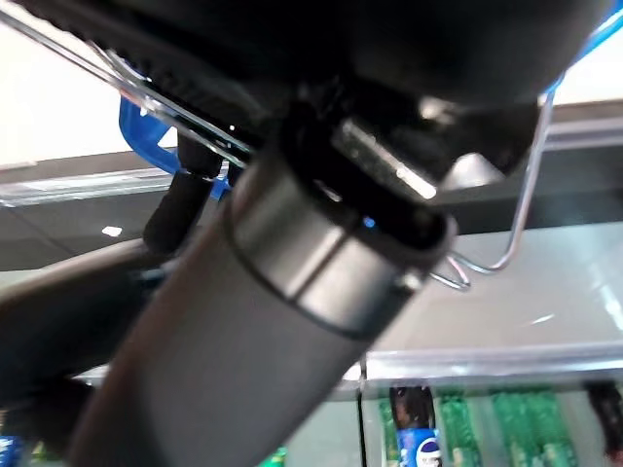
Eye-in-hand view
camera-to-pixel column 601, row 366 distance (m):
0.41
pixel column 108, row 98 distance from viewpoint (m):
0.64
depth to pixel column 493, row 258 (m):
0.77
